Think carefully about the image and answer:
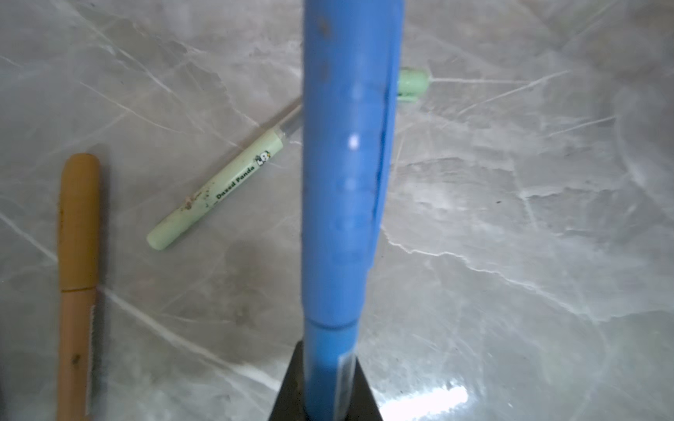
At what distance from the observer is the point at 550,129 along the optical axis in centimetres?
19.1

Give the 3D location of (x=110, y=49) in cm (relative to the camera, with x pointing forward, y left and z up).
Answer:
(13.5, 12.3, 8.2)

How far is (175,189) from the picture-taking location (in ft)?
0.436

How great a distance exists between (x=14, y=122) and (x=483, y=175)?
25.9 cm

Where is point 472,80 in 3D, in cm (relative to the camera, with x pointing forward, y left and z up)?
(18.3, -9.1, 8.2)

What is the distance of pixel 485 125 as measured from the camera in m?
0.180

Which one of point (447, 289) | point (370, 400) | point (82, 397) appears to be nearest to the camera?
point (370, 400)

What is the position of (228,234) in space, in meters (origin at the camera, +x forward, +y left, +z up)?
(0.136, 0.058, -0.012)

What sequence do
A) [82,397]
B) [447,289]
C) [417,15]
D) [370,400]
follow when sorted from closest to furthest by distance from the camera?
[370,400] < [82,397] < [447,289] < [417,15]

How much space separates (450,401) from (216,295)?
13.8 centimetres

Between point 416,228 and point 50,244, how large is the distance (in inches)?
7.40

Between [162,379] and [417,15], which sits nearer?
[162,379]

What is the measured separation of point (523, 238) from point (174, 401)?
213 mm

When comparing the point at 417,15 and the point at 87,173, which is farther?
the point at 417,15

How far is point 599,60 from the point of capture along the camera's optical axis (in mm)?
211

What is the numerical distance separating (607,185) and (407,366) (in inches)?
7.30

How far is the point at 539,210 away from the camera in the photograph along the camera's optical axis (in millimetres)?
180

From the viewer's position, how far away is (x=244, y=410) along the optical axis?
0.126 m

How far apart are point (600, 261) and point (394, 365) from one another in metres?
0.155

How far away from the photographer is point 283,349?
13.4 cm

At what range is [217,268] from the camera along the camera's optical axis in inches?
5.21

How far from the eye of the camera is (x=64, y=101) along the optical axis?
0.127m
